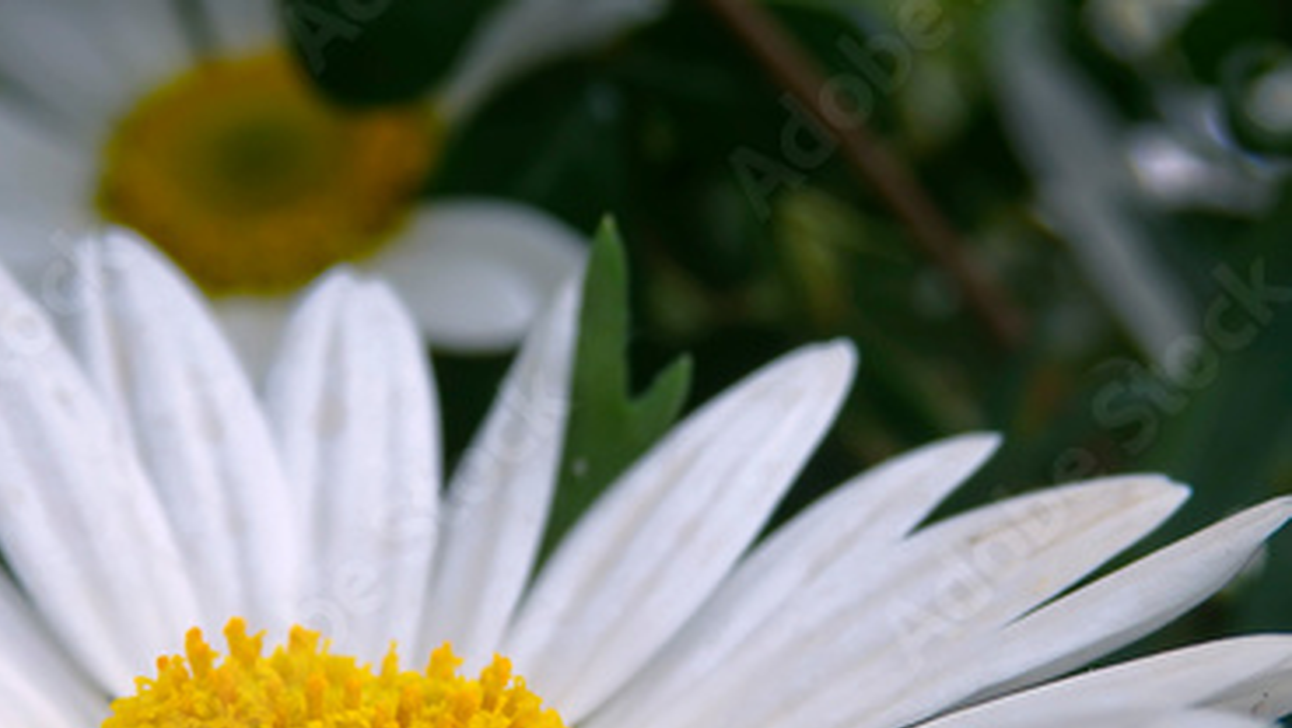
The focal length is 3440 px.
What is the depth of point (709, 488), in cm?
10.7
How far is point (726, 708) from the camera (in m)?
0.104
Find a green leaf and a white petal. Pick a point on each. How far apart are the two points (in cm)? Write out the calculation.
Green leaf: at (607, 390), depth: about 10.9 cm
White petal: at (884, 638), depth: about 10.0 cm
Difference across the image: about 1.1 cm
Depth difference = 10.9 - 10.0 = 0.9 cm
Total distance = sqrt(difference across the image^2 + depth difference^2) = sqrt(1.1^2 + 0.9^2) = 1.4 cm
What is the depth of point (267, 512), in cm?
11.2
